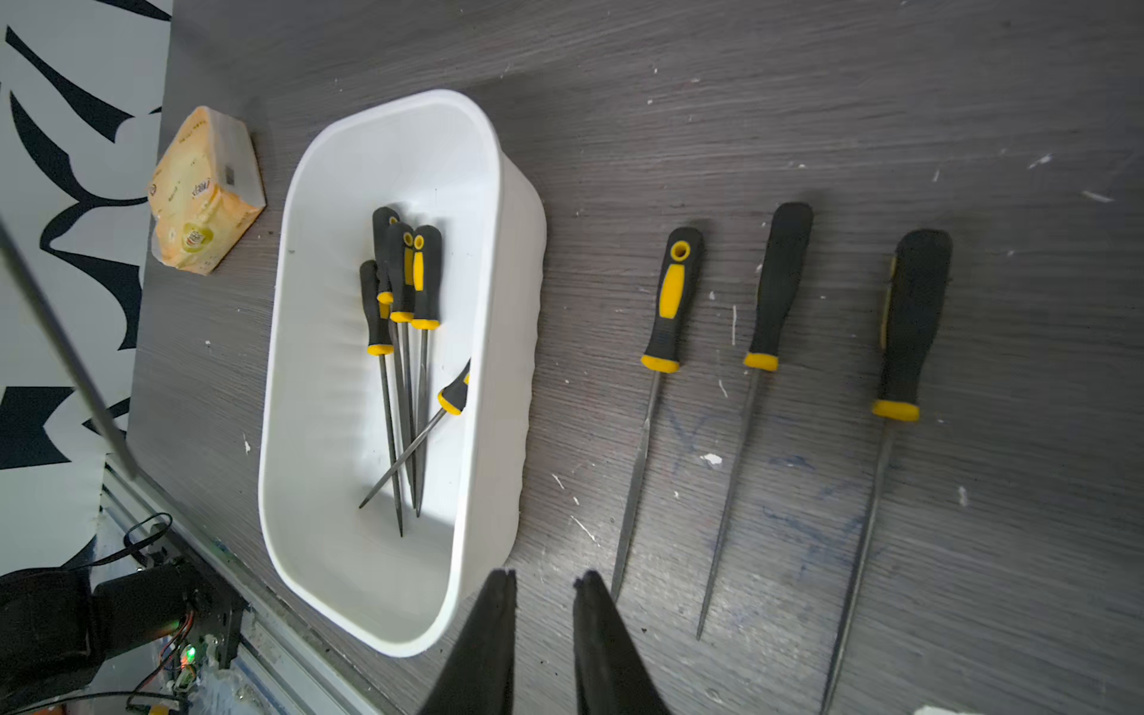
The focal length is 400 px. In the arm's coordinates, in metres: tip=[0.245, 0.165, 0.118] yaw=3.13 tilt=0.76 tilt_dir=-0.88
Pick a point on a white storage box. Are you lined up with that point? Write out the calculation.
White storage box: pixel (414, 157)
Going straight down, the gripper lands at: (674, 496)
Gap right in the image: about -0.130 m
Gap up in the image: about 0.169 m
Image right, in the arm's axes = (cos(yaw), sin(yaw)) = (cos(3.13), sin(3.13)) = (-1.000, 0.012)
Image up, in the arm's axes = (-sin(yaw), cos(yaw)) = (-0.012, -1.000)
Move = gap right * image right + gap up * image up = -0.130 * (-1.000, 0.012) + 0.169 * (-0.012, -1.000) = (0.128, -0.171) m
Goal = tip + move = (0.245, 0.165) + (0.128, -0.171) = (0.373, -0.006) m
Length of the move = sqrt(0.128^2 + (-0.171)^2) = 0.214 m
Lined up (within 0.02 m)? 0.214 >= 0.02, so no
